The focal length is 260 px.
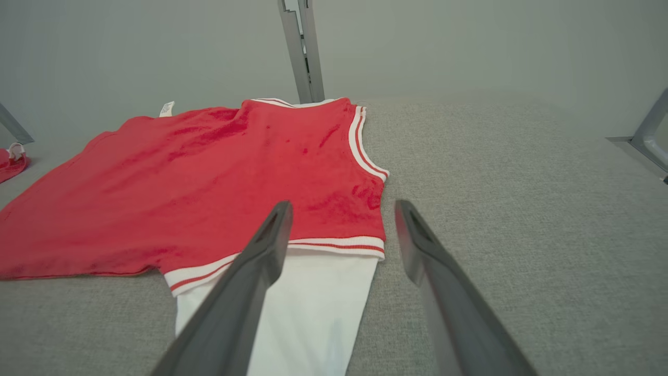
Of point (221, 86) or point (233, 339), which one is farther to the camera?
point (221, 86)

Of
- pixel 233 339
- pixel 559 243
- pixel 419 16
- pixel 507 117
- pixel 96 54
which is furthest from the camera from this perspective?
pixel 96 54

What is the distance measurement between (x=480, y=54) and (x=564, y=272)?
0.628 metres

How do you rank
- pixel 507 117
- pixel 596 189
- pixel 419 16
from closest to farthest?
1. pixel 596 189
2. pixel 507 117
3. pixel 419 16

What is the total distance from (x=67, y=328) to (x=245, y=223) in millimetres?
145

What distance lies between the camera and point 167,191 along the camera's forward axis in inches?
10.20

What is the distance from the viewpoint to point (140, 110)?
0.750 meters

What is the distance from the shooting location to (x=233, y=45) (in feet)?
2.072

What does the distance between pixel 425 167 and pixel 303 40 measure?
52.9 cm

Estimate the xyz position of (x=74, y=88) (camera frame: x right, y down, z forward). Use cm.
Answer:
(-75.2, -28.6, 70.6)

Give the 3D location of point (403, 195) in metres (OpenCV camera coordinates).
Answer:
(0.061, 0.007, 0.228)

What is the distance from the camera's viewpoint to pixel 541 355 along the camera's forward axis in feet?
0.452

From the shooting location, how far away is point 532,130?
0.969 feet

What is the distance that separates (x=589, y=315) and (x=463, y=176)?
132 millimetres

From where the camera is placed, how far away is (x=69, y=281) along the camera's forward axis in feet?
0.654

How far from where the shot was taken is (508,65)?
0.631 m

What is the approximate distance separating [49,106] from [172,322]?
101.9 cm

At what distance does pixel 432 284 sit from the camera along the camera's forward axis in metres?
0.071

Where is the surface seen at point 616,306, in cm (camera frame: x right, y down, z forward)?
(17.3, 7.3, 14.9)

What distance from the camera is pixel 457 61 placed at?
24.96 inches

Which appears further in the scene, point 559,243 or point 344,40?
point 344,40

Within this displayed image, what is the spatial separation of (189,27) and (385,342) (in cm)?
76.2

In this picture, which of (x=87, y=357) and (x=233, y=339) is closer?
(x=233, y=339)
